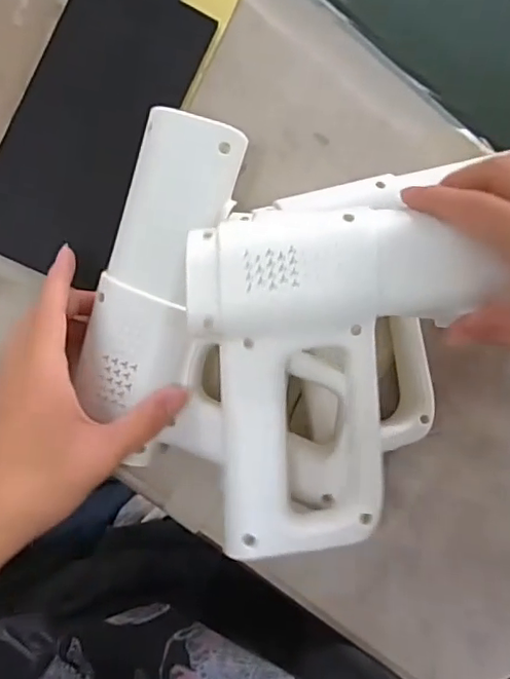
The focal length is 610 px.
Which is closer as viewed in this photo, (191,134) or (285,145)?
(191,134)

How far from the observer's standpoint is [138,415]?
34.1 cm

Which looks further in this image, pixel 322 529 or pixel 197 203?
pixel 197 203

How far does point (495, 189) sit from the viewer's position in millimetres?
304

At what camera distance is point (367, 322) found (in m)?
0.326

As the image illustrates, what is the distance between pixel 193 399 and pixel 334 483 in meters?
0.097

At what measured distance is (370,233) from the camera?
0.321 meters

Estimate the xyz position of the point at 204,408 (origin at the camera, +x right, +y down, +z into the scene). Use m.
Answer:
(-0.031, 0.042, 0.370)

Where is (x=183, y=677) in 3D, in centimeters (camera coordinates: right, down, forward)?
(-4.3, 20.2, 36.1)

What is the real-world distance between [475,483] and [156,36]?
386 mm

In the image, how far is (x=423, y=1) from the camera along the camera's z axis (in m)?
0.490

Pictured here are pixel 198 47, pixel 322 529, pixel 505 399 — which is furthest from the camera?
pixel 505 399

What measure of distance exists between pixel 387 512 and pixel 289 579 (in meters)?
0.084

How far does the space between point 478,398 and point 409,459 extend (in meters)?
0.070

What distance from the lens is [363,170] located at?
422 mm

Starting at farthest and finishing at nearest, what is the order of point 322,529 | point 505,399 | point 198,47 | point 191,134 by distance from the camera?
1. point 505,399
2. point 198,47
3. point 191,134
4. point 322,529

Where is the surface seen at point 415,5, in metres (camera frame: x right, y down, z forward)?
(0.130, -0.271, 0.493)

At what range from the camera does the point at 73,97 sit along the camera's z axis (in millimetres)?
396

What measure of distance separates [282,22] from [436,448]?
31.9cm

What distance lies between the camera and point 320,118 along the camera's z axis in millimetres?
423

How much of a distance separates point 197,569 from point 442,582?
0.618ft

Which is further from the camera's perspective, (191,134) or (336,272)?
(191,134)

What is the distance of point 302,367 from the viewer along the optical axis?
350 mm
